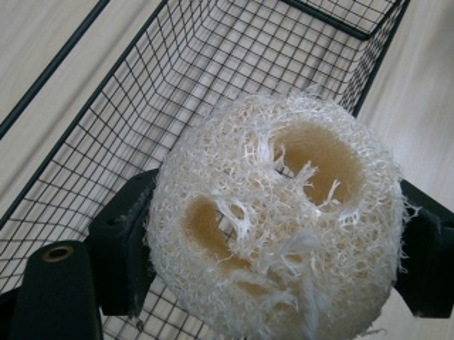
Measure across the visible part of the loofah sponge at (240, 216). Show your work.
True size ≈ 5.9 cm
Opposite edges: (151, 216), (403, 216)
Apparent size = 403 − 151 = 252 px
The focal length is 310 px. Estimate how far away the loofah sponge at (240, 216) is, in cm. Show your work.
Distance = focal length × true size ÷ apparent size = 310 × 5.9 ÷ 252 = 7.3 cm
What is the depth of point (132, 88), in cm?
26.9
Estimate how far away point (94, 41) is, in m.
0.28
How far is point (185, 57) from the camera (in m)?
0.28
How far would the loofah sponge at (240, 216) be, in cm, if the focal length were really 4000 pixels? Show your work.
Distance = focal length × true size ÷ apparent size = 4000 × 5.9 ÷ 252 = 93.7 cm
